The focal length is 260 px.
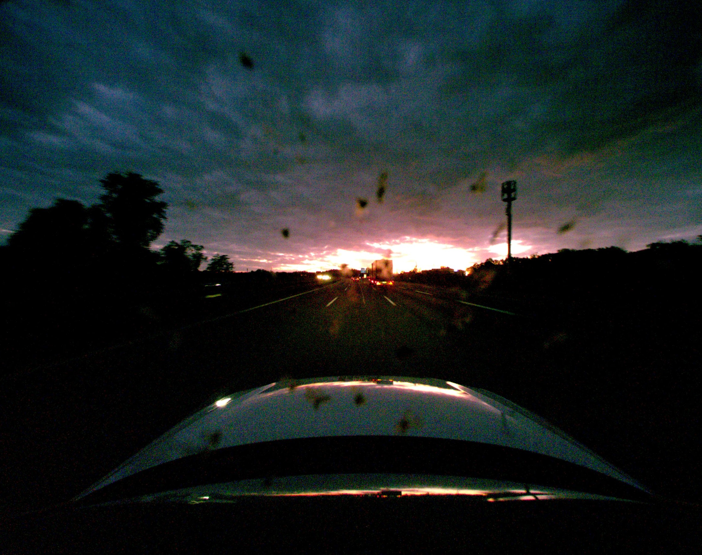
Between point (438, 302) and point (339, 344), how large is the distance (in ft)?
32.6

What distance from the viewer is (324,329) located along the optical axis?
7.75 metres

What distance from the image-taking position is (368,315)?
34.1 ft

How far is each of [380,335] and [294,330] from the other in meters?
2.55

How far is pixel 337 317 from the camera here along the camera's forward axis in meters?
10.2

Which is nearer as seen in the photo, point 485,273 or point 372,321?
point 372,321

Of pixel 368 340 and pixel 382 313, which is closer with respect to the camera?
pixel 368 340

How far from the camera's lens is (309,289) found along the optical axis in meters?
34.6

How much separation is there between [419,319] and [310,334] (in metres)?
3.96

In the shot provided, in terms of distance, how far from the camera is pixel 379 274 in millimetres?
37241

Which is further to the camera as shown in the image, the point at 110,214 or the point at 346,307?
the point at 110,214

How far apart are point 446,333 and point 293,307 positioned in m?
9.27

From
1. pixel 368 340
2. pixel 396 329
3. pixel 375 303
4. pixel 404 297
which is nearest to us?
pixel 368 340

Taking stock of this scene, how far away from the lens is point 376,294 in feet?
73.6

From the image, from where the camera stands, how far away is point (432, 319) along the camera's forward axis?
357 inches

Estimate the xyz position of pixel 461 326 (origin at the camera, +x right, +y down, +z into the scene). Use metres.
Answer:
(3.04, 1.44, 7.54)

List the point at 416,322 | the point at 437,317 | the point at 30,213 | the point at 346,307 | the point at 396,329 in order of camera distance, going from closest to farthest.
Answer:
the point at 396,329 → the point at 416,322 → the point at 437,317 → the point at 346,307 → the point at 30,213

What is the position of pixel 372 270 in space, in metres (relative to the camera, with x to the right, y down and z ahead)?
(2.87, -1.02, 46.04)

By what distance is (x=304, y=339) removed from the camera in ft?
21.4

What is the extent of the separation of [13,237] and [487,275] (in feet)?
317

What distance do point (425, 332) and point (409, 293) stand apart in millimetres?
15902

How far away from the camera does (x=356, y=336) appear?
6.80 metres

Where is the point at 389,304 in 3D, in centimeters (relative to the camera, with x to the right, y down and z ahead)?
(178, 154, 1416)
